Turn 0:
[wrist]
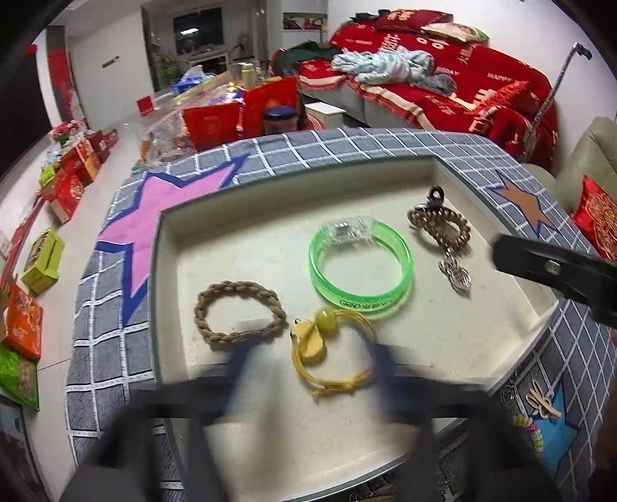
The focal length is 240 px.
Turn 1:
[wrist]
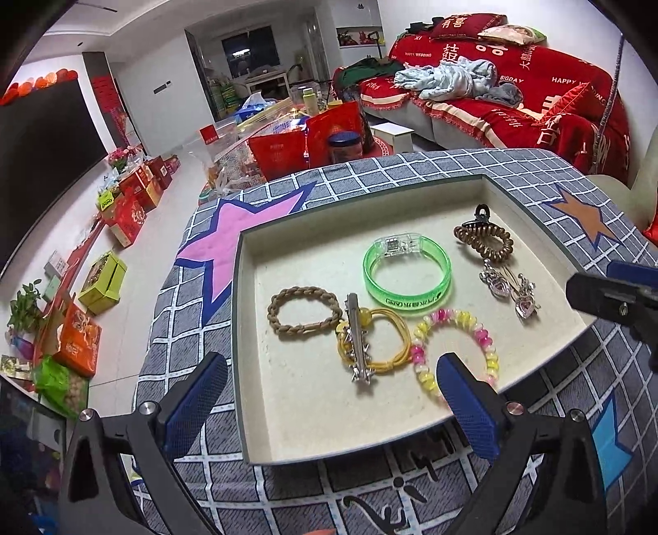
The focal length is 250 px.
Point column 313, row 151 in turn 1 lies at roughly 60.9 centimeters from the camera.
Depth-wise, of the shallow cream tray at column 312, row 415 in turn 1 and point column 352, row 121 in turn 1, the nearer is the shallow cream tray at column 312, row 415 in turn 1.
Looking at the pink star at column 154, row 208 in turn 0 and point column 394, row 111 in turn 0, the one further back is point column 394, row 111 in turn 0.
